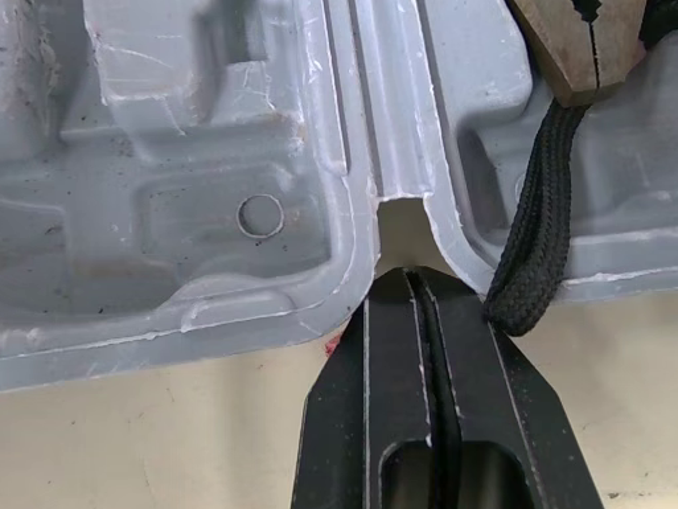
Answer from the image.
Out of the spot at pixel [19, 177] and the spot at pixel [580, 466], which is closer in? Reply in plain English.
Answer: The spot at pixel [580, 466].
Find the real distance, not the image one, between the spot at pixel [370, 31] and the spot at pixel [580, 466]. [millimetres] Reply in plain English.
Answer: Looks like 77 millimeters.
How far is the spot at pixel [535, 467] located from the spot at pixel [376, 357] in millimetres? Reply in plain English.
Answer: My estimate is 23 millimeters.
Estimate depth: the spot at pixel [416, 313]. [millimetres] Reply in plain English.
Answer: Roughly 77 millimeters from the viewpoint.
